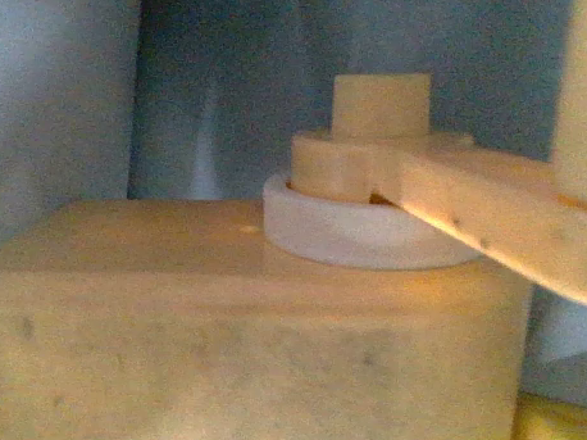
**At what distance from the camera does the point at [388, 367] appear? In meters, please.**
~0.065 meters

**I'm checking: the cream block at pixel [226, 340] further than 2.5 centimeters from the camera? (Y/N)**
Y

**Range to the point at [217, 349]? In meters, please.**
~0.064 meters

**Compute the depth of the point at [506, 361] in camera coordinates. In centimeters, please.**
~7.1 centimeters

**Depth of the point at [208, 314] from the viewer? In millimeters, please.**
~63 millimeters

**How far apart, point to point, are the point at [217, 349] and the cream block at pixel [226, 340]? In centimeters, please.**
~0.2 centimeters

